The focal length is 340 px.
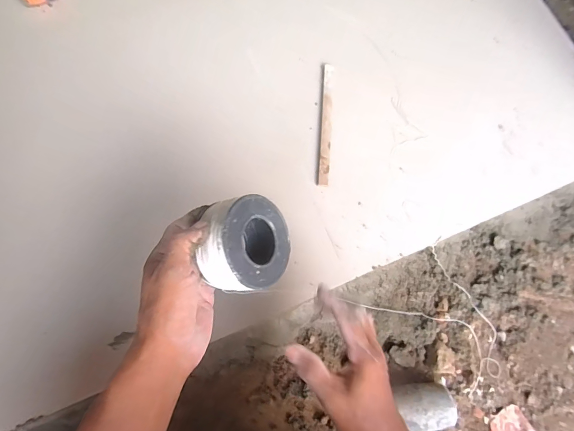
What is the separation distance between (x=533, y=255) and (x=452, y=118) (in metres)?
0.273

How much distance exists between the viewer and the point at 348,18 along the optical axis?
63.3 centimetres

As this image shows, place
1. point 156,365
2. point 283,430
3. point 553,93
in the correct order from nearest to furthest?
point 156,365
point 283,430
point 553,93

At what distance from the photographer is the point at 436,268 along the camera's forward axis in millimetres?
559

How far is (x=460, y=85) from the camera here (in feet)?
2.002

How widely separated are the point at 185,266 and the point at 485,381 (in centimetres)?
50.8

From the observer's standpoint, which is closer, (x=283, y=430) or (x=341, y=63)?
(x=283, y=430)

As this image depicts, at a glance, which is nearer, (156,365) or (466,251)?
(156,365)

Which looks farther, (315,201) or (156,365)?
(315,201)

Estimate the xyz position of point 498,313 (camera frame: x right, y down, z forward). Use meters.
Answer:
(0.349, 0.162, 0.557)

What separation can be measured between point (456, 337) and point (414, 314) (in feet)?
0.249

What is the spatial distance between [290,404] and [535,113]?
64.9 cm

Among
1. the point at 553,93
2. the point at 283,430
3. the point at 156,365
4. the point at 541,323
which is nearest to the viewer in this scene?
the point at 156,365

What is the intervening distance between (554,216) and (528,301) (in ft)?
0.539

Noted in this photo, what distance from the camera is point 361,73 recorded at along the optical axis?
1.982 ft

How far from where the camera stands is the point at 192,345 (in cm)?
26.6

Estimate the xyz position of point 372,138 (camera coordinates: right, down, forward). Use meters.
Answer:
(0.145, -0.131, 0.575)

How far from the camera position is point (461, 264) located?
1.872 feet

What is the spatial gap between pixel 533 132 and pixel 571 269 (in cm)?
24.5

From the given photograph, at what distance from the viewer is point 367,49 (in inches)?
24.32

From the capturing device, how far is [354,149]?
568mm

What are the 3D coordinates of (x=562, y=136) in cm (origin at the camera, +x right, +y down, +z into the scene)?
(48.7, -13.9, 59.6)

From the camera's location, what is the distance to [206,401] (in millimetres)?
511
